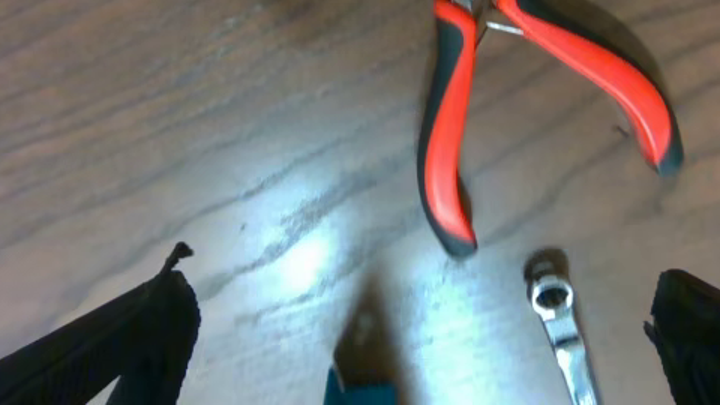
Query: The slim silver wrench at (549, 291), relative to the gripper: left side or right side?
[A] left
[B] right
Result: B
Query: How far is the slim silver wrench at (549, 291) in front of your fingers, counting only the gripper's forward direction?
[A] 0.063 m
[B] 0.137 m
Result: A
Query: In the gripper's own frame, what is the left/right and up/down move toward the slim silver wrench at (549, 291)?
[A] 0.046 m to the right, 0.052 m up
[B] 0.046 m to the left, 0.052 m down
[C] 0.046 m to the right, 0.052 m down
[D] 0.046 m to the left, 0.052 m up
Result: C
